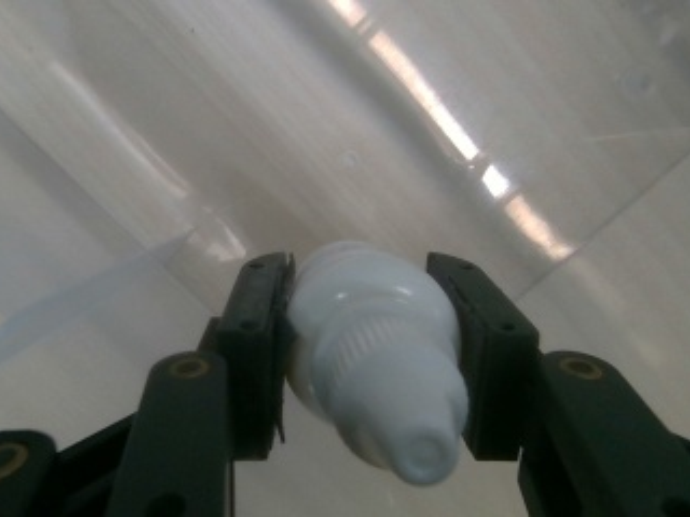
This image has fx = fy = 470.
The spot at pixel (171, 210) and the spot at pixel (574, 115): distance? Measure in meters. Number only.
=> 0.13
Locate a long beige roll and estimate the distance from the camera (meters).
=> long beige roll not visible
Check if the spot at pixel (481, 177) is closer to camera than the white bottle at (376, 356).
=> no
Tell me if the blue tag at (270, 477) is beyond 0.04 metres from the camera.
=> not in frame
